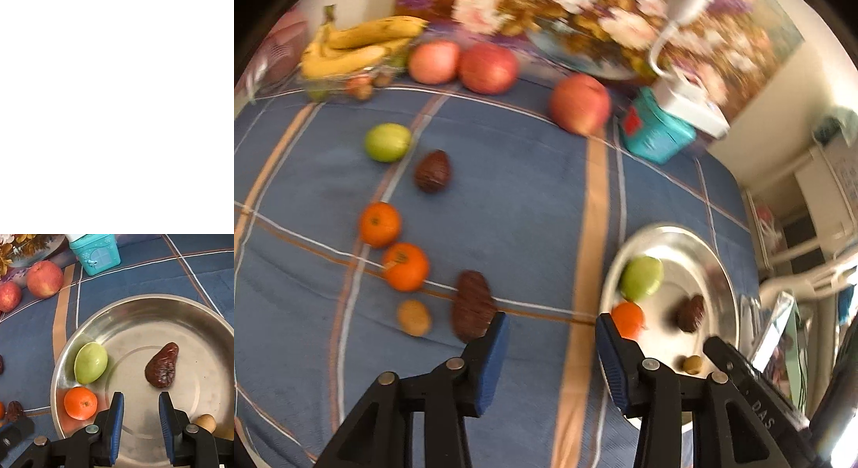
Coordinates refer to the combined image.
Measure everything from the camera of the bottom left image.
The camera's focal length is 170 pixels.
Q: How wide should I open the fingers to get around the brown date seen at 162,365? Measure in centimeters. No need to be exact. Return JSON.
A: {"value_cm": 3}
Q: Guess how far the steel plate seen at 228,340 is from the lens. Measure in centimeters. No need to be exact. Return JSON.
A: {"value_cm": 17}
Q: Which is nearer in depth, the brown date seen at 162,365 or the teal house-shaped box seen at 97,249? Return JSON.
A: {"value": "brown date"}
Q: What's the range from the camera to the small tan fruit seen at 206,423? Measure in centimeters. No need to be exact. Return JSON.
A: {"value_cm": 15}
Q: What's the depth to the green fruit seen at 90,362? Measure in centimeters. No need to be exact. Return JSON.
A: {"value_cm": 19}
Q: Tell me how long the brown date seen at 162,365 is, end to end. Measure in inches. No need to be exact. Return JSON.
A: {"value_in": 2}
